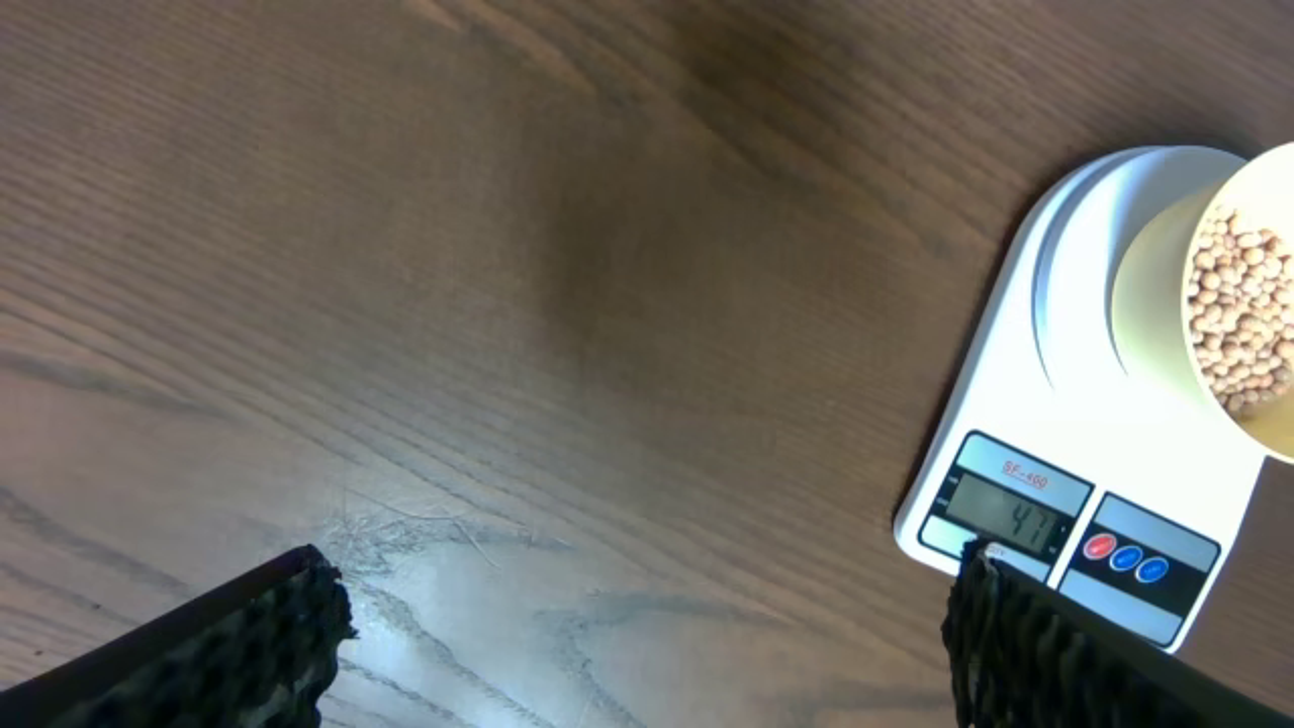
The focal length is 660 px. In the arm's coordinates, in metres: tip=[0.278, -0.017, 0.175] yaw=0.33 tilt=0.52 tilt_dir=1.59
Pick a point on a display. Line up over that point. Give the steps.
Display: at (985, 506)
Where the gripper would land: (574, 463)
Gap right in the image ≈ 0.177 m
Gap up in the image ≈ -0.018 m
Image right, in the arm's axes = (cos(yaw), sin(yaw)) = (cos(0.33), sin(0.33)) = (0.946, 0.324)
Image up, in the arm's axes = (-sin(yaw), cos(yaw)) = (-0.324, 0.946)
Move = gap right · image right + gap up · image up = 0.177 · (0.946, 0.324) + (-0.018) · (-0.324, 0.946) = (0.173, 0.040) m
Target = tip + move = (0.278, -0.017) + (0.173, 0.040) = (0.451, 0.023) m
Length of the move = √(0.173² + 0.040²) = 0.178 m
Lined up before the move (within 0.02 m)? 0.178 ≥ 0.02, so no
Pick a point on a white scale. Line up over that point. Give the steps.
White scale: at (1076, 468)
Where the gripper would land: (574, 463)
Gap right in the image ≈ 0.218 m
Gap up in the image ≈ -0.002 m
Image right, in the arm's axes = (cos(yaw), sin(yaw)) = (cos(0.33), sin(0.33)) = (0.946, 0.324)
Image up, in the arm's axes = (-sin(yaw), cos(yaw)) = (-0.324, 0.946)
Move = gap right · image right + gap up · image up = 0.218 · (0.946, 0.324) + (-0.002) · (-0.324, 0.946) = (0.207, 0.069) m
Target = tip + move = (0.278, -0.017) + (0.207, 0.069) = (0.485, 0.052) m
Length of the move = √(0.207² + 0.069²) = 0.218 m
Lined up before the move (within 0.02 m)? 0.218 ≥ 0.02, so no
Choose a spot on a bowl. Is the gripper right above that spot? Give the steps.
Bowl: at (1153, 276)
Where the gripper would land: (574, 463)
Gap right in the image ≈ 0.209 m
Gap up in the image ≈ 0.074 m
Image right, in the arm's axes = (cos(yaw), sin(yaw)) = (cos(0.33), sin(0.33)) = (0.946, 0.324)
Image up, in the arm's axes = (-sin(yaw), cos(yaw)) = (-0.324, 0.946)
Move = gap right · image right + gap up · image up = 0.209 · (0.946, 0.324) + 0.074 · (-0.324, 0.946) = (0.174, 0.138) m
Target = tip + move = (0.278, -0.017) + (0.174, 0.138) = (0.452, 0.121) m
Length of the move = √(0.174² + 0.138²) = 0.222 m
Lined up (within 0.02 m)? 0.222 ≥ 0.02, so no
